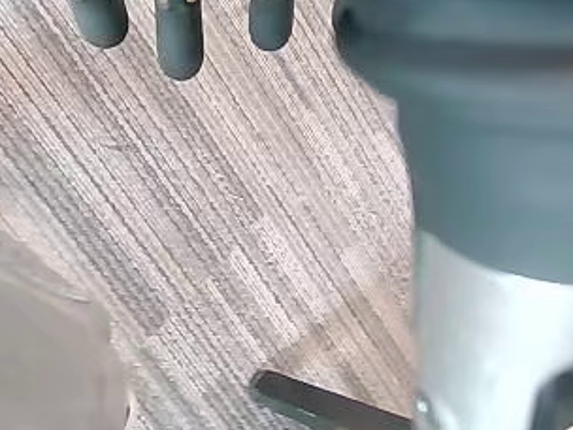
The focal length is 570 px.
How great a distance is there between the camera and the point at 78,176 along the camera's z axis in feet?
1.419

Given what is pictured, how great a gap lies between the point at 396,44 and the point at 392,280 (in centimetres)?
59.2

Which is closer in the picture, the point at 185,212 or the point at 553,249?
the point at 553,249

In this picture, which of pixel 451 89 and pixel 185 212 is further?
pixel 185 212

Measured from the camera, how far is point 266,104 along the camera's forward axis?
53.4 cm

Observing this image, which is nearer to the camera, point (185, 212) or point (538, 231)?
point (538, 231)

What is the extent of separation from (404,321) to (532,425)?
584 millimetres

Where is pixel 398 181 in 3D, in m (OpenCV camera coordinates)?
(0.119, -0.038, 0.634)

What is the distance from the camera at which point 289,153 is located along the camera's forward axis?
21.65 inches

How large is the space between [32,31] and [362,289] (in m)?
0.398

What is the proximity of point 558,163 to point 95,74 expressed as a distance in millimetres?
437

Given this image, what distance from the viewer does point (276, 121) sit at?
54.0cm

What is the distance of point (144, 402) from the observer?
47.6 cm

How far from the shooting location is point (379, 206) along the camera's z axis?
617 millimetres

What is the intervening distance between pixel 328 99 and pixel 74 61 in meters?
0.259

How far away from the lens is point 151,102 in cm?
46.7

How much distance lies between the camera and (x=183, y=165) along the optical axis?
0.487m

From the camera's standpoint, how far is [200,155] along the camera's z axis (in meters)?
0.496

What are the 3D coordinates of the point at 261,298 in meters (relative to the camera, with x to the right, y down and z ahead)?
(-0.024, 0.075, 0.538)

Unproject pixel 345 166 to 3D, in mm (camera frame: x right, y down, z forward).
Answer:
(60, -51, 590)

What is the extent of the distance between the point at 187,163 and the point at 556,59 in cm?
45.7
